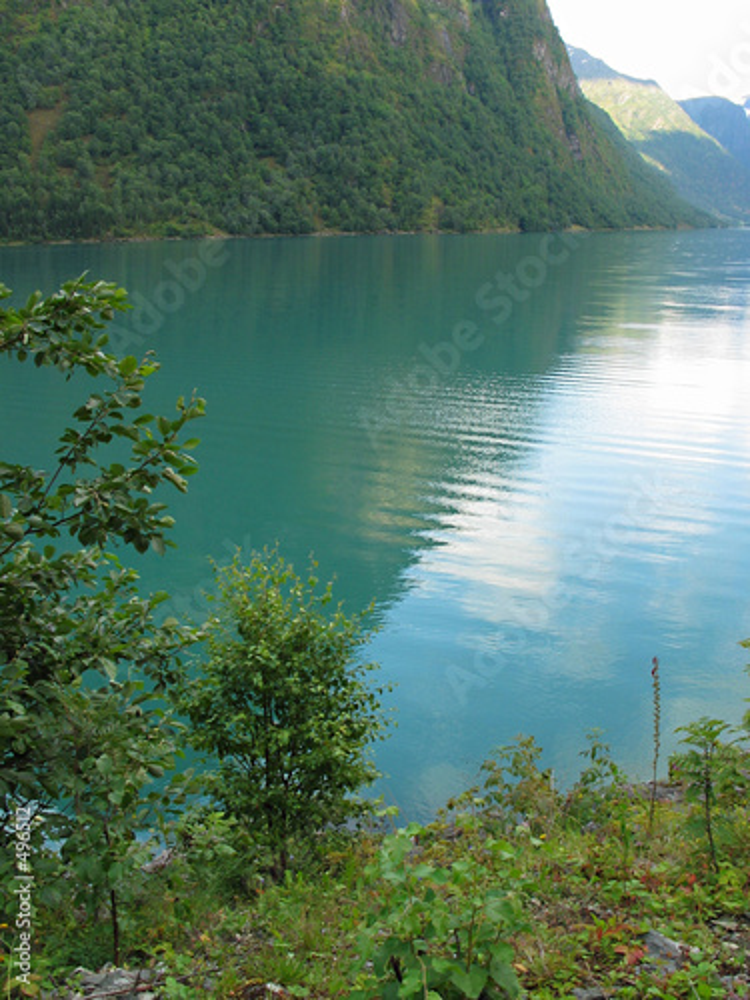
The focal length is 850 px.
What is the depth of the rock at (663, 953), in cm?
459.2
